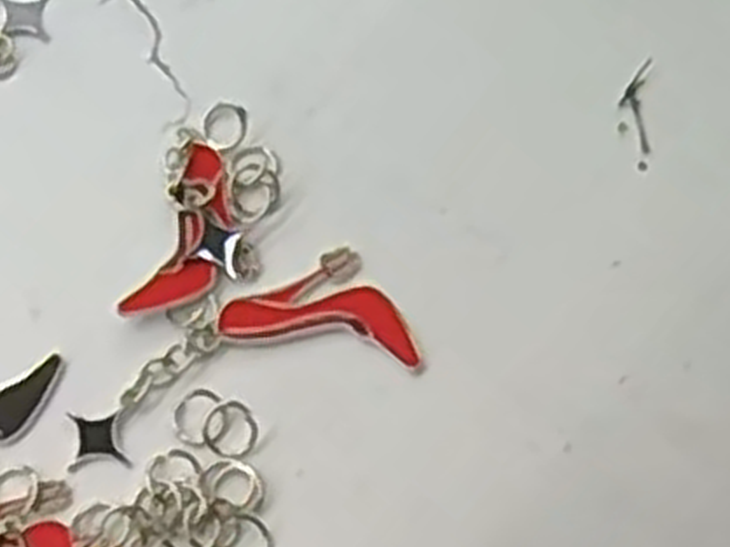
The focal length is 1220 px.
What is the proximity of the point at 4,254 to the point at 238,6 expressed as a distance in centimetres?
8.7

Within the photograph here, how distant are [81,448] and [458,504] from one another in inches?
3.37

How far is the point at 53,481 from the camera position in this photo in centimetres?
26.9

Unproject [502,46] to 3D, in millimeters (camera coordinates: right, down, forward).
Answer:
(34, -57, 312)

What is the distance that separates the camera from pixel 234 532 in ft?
0.870

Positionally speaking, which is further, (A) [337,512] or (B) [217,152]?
(B) [217,152]

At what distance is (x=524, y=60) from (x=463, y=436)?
0.322ft

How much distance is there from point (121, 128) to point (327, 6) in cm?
6.1

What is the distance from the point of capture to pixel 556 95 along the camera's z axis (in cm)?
30.8

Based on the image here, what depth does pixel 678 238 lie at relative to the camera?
29.5cm

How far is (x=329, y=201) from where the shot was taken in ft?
0.969

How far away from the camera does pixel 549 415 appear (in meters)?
0.278

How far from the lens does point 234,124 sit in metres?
0.298

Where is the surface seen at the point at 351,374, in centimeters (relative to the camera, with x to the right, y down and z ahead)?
(-0.3, 2.3, 27.9)

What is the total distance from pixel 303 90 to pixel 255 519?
0.354 ft

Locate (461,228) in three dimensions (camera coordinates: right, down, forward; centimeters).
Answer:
(2.3, -1.1, 29.5)

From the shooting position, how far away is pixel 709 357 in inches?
11.18

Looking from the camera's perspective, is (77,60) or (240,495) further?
(77,60)

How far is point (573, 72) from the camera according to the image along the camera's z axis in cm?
30.9

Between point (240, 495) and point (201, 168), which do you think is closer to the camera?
point (240, 495)

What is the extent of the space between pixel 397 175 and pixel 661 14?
0.080 meters
